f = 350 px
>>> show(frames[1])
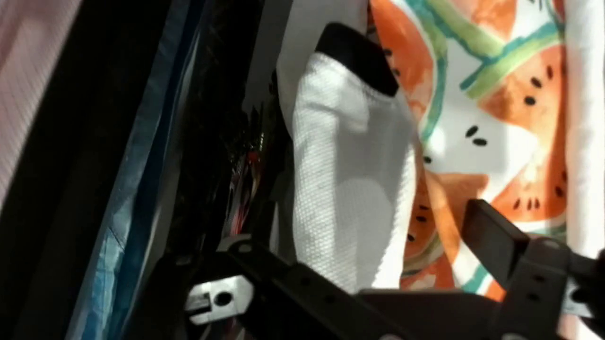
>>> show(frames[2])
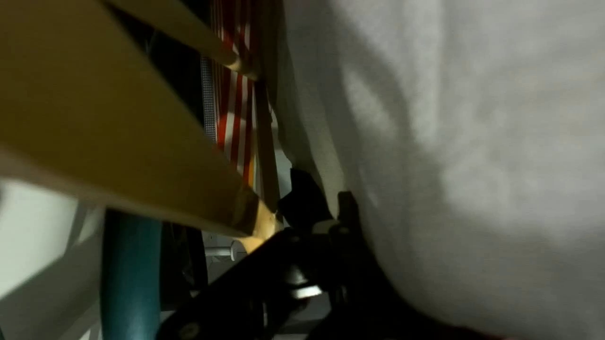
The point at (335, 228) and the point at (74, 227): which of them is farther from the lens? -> the point at (74, 227)
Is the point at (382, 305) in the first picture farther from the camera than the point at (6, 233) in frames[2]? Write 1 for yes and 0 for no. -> 0
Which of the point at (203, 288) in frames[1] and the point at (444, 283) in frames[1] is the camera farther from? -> the point at (444, 283) in frames[1]
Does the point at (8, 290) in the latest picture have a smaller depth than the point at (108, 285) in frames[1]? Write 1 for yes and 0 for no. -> 1
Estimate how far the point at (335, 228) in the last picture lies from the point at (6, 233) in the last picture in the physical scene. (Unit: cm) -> approximately 16.0 centimeters
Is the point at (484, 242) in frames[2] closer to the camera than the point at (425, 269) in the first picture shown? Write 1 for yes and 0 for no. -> 1
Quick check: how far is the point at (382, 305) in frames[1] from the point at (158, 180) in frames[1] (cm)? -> approximately 20.6 centimeters
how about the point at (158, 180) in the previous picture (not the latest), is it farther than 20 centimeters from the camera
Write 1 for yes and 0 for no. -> 1
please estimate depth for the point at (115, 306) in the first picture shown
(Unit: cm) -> approximately 22.5 centimeters
